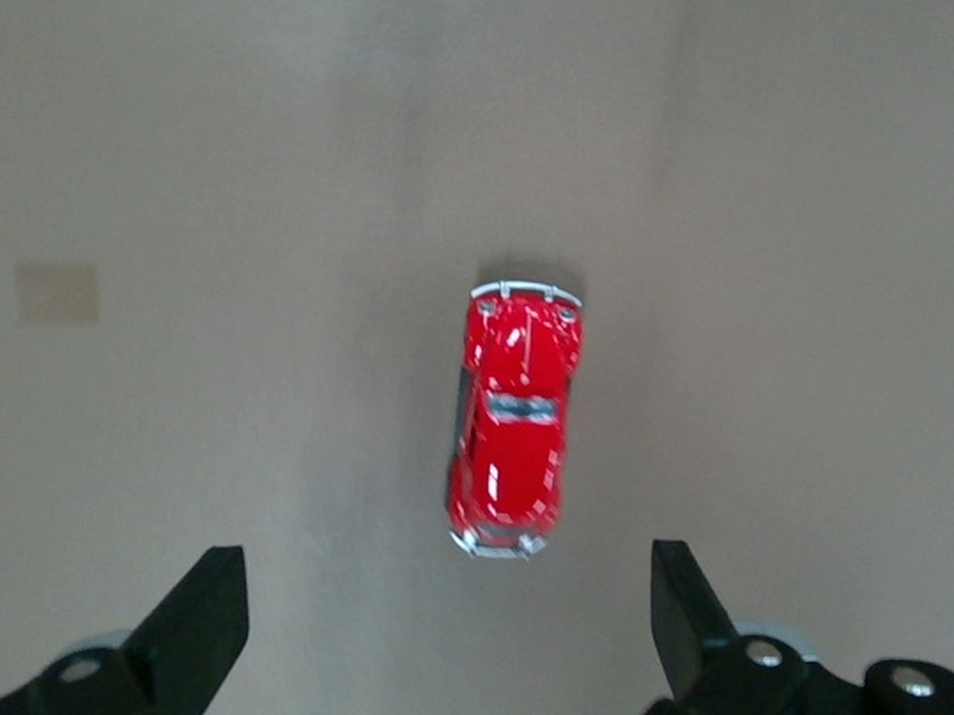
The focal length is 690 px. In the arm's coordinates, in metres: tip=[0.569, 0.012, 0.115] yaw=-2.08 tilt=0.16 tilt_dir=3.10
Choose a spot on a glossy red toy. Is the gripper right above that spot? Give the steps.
Glossy red toy: at (523, 324)
Going straight down, the gripper lands at: (448, 382)
Error right in the picture ≈ 0.029 m
Error up in the picture ≈ 0.029 m
Picture right, in the arm's axes = (cos(yaw), sin(yaw)) = (cos(-2.08), sin(-2.08)) = (-0.487, -0.873)
Picture up, in the arm's axes = (-sin(yaw), cos(yaw)) = (0.873, -0.487)
Move = error right · picture right + error up · picture up = 0.029 · (-0.487, -0.873) + 0.029 · (0.873, -0.487) = (0.011, -0.039) m
Goal = tip + move = (0.569, 0.012) + (0.011, -0.039) = (0.580, -0.027) m
Length of the move = √(0.011² + (-0.039)²) = 0.041 m
Lined up (within 0.02 m)? 0.041 ≥ 0.02, so no
